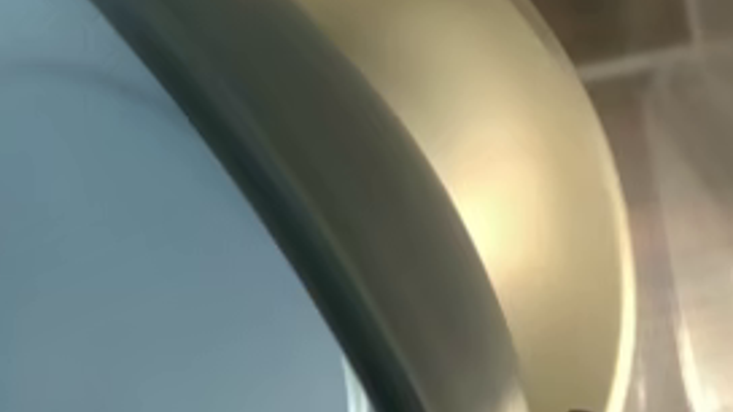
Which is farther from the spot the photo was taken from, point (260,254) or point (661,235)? point (661,235)
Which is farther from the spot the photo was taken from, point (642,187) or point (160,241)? point (642,187)
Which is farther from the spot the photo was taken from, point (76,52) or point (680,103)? point (680,103)
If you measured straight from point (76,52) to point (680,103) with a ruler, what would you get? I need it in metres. roughly 0.138 m
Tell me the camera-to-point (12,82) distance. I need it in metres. roughly 0.139 m
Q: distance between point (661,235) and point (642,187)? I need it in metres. roughly 0.014 m
